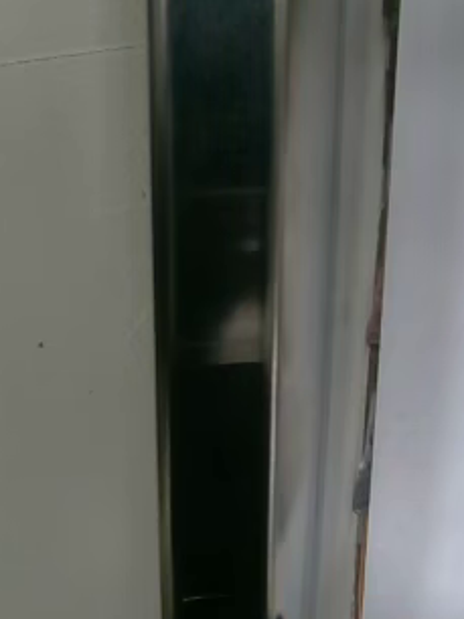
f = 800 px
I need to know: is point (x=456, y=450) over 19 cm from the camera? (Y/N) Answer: N
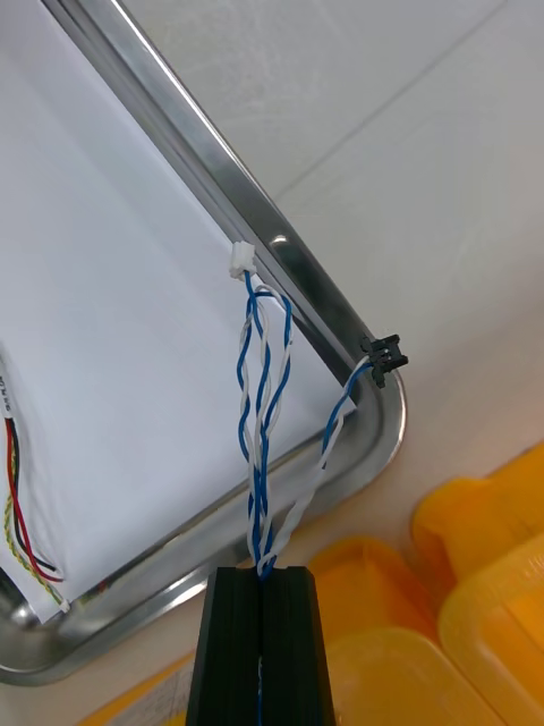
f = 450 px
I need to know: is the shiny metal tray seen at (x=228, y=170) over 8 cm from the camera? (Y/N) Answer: Y
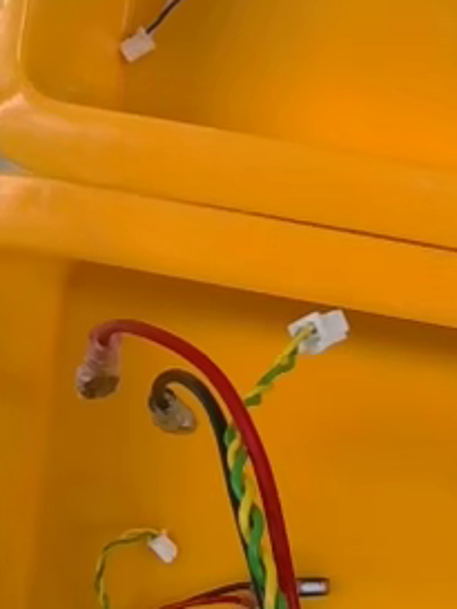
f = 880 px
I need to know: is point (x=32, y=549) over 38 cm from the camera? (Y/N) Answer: N
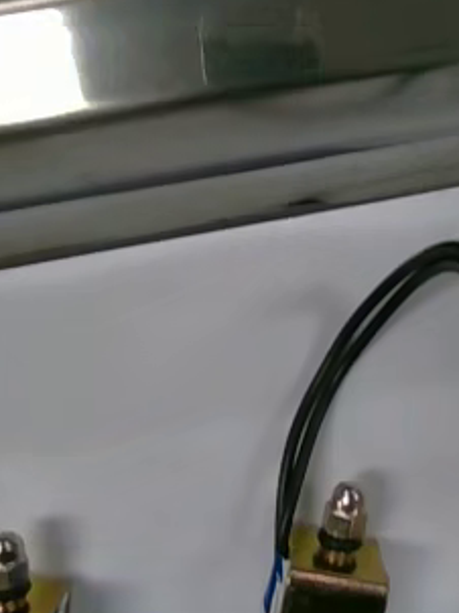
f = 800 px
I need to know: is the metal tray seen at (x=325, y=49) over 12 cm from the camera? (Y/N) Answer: N
